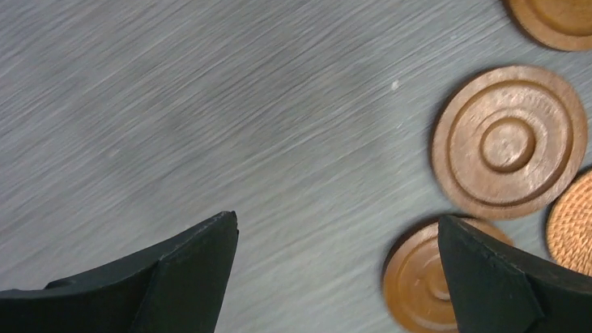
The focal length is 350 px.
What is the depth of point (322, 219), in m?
0.264
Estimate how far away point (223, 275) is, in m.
0.133
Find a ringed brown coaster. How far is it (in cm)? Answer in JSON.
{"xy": [577, 15], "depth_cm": 22.2}
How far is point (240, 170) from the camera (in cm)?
25.1
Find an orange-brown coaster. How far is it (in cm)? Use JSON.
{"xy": [510, 137], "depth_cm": 24.8}
